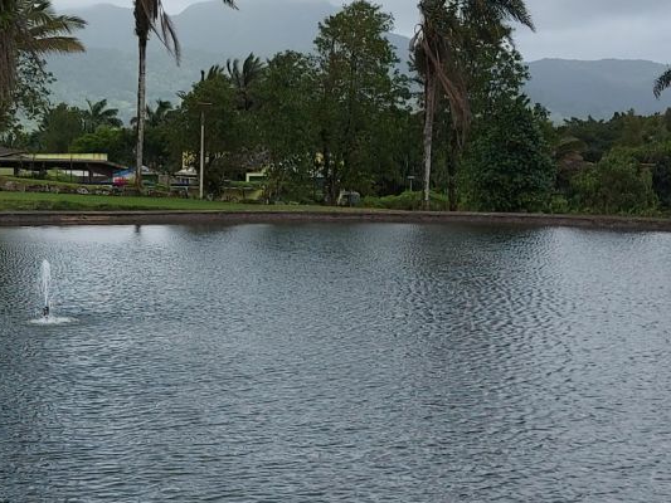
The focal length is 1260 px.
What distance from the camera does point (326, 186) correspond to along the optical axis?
4889 centimetres

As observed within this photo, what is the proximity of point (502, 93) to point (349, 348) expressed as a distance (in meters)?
37.0

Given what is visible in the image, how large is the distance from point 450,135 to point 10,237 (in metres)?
27.6

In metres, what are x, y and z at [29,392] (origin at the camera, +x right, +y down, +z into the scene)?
(-2.11, 0.98, 8.48)

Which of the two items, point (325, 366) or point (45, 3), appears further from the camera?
point (45, 3)

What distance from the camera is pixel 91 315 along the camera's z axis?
12825 mm

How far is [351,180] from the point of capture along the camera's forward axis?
48.4 metres

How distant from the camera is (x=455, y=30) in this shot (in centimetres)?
4220

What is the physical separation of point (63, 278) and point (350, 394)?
8604mm

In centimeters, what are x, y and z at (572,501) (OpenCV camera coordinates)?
(113, 122, 646)

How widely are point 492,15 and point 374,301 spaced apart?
3054cm

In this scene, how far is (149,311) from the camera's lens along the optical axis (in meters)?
13.2

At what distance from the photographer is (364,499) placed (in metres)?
6.24

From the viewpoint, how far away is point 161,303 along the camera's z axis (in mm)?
13921

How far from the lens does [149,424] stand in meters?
7.63

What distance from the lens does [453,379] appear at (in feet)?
31.8

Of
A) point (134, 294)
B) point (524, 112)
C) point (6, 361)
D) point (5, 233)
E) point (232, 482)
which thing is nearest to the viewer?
point (232, 482)

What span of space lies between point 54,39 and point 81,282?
32679 mm

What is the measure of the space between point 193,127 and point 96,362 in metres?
47.7

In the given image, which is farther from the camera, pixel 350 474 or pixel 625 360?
pixel 625 360

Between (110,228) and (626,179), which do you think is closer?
(110,228)

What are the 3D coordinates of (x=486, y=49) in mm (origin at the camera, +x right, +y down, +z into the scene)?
(5204, -7227, 46625)

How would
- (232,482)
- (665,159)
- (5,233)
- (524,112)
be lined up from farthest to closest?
(665,159) > (524,112) > (5,233) > (232,482)
